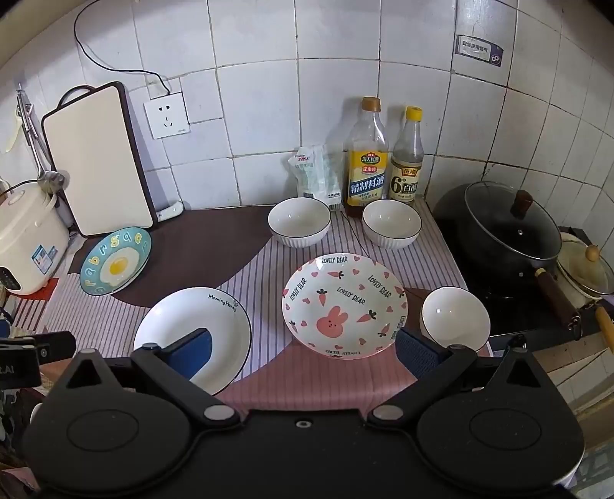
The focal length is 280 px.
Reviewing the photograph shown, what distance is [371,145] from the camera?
0.49m

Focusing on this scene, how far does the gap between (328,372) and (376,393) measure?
7.4 cm

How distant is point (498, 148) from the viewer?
51.6cm

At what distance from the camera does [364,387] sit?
1.198ft

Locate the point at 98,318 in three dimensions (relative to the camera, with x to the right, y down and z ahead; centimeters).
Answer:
(-39.9, 10.0, 44.4)

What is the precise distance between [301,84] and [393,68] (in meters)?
0.17

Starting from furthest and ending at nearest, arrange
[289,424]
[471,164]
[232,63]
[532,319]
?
[471,164], [532,319], [232,63], [289,424]

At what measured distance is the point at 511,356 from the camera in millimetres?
74

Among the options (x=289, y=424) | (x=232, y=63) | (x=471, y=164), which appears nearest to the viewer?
(x=289, y=424)

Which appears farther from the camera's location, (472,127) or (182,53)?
(472,127)

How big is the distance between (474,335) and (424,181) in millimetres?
387

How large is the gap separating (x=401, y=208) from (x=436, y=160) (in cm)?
16.0

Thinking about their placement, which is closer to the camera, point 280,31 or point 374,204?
point 280,31

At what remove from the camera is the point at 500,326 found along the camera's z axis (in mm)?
458

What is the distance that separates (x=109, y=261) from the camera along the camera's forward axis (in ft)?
1.75

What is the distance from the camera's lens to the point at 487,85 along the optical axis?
40.7cm

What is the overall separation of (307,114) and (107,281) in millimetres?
528

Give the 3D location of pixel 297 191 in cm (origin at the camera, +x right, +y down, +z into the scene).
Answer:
(-1.4, -17.0, 62.5)

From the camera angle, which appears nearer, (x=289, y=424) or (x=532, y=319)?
(x=289, y=424)

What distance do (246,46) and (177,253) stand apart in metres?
0.42

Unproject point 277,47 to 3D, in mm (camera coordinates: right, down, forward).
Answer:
(-45, -378, 383)

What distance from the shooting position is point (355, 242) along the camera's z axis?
0.55 metres

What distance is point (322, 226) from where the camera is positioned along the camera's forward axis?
1.730 ft
